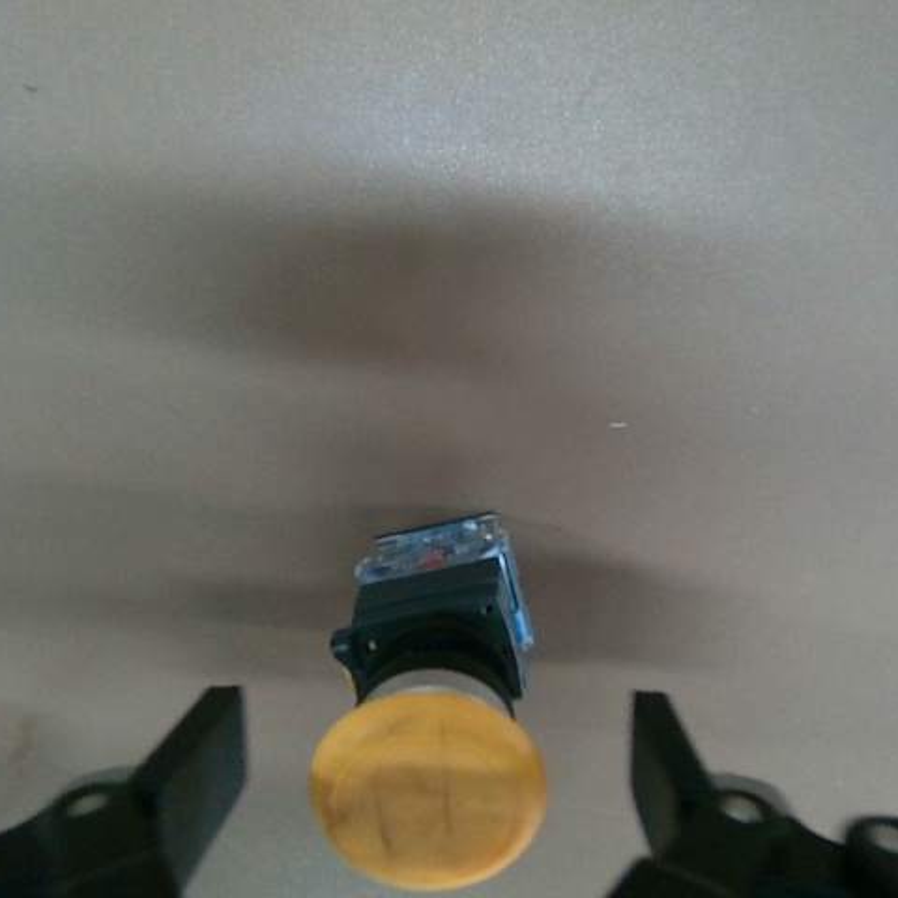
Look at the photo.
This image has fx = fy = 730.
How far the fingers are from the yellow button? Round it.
5cm.
